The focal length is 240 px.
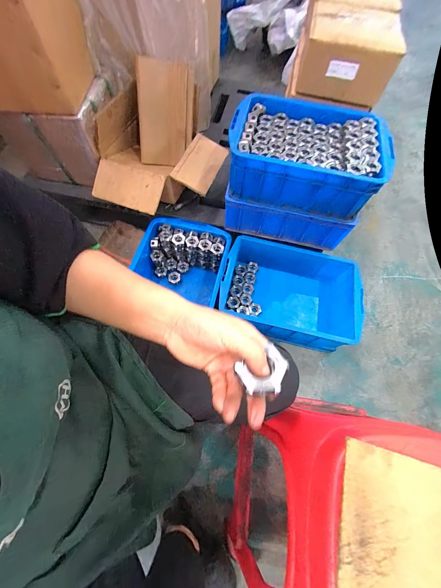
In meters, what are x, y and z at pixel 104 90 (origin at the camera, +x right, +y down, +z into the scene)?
(-0.382, -0.667, 0.771)

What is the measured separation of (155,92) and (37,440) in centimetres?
106.7

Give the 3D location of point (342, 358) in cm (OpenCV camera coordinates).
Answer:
(44.1, 23.4, 85.1)

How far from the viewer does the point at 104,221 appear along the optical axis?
3.316ft

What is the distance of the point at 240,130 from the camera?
2.169 feet

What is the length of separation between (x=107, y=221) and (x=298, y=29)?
194.5cm

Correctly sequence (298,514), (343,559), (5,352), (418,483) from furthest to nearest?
(298,514)
(418,483)
(343,559)
(5,352)

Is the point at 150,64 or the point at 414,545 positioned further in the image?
the point at 150,64

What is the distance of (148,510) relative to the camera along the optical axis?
1.243 ft

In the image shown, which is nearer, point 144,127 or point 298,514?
point 298,514

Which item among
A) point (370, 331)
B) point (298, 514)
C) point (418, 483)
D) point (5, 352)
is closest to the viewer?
point (5, 352)

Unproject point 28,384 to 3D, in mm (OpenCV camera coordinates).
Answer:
(-160, 75, 195)

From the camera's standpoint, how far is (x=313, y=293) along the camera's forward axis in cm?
94.2

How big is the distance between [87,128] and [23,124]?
0.207 m

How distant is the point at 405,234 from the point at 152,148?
120.7 cm

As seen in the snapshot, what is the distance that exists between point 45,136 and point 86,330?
794 mm

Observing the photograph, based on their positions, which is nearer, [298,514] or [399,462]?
[399,462]

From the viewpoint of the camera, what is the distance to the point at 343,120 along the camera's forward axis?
73.5 cm

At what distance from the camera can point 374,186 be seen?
1.949ft

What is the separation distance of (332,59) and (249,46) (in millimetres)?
1805

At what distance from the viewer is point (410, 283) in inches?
39.34

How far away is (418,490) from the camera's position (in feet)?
0.879

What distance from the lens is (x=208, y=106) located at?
108.0 centimetres
